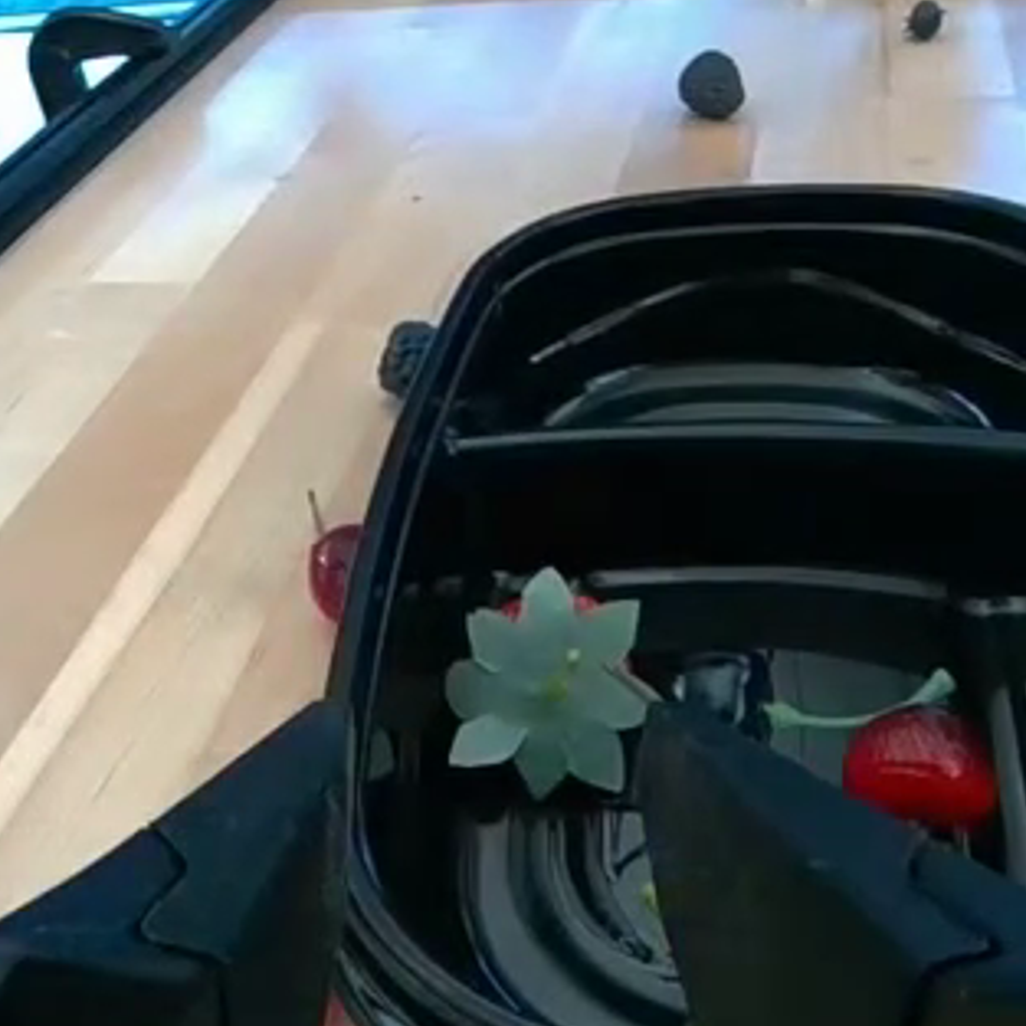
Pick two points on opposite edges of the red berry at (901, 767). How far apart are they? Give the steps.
Real size ≈ 2.5 cm
Endpoints: (844, 767), (991, 767)
Size in the image = 991 − 844 = 147 px
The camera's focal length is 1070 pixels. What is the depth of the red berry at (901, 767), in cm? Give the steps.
Distance = focal length × real size / size in the image = 1070 × 2.5 / 147 = 18.2 cm
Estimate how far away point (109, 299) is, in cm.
38.1
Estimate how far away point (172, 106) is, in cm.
51.9
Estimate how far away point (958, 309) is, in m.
0.262
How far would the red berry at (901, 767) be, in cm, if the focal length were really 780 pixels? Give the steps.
Distance = focal length × real size / size in the image = 780 × 2.5 / 147 = 13.3 cm
